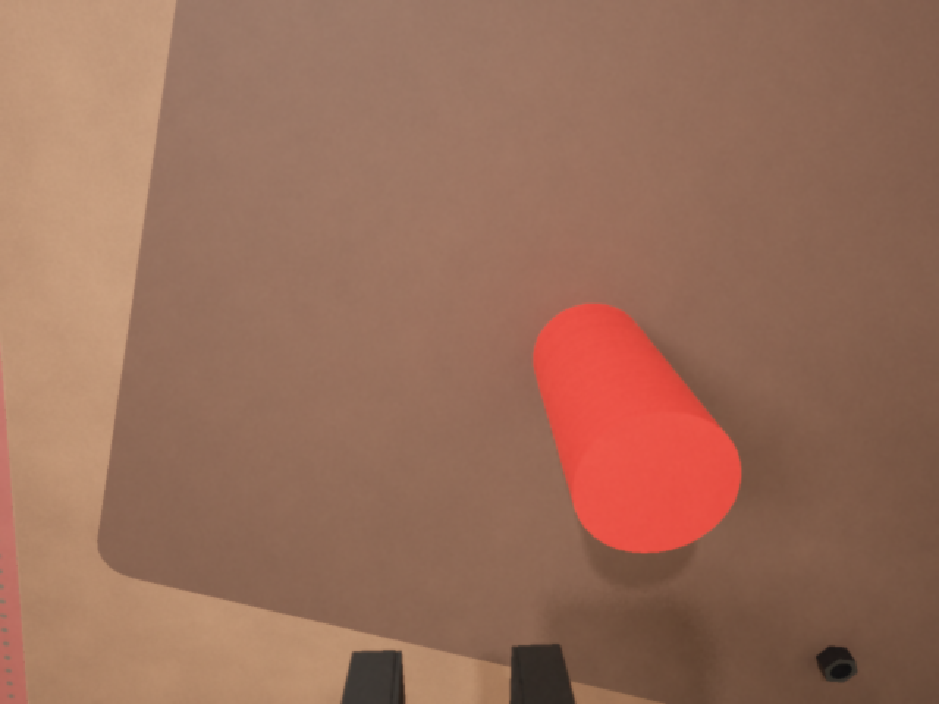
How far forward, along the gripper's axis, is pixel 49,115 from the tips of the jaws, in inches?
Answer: 4.2in.
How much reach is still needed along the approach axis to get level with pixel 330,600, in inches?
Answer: 3.9in.
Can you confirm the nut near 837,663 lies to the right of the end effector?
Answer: Yes.
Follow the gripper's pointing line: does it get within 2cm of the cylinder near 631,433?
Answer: No.
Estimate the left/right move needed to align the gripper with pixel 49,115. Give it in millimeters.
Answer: Left 110mm.
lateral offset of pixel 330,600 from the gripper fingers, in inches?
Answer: Left 1.9in.
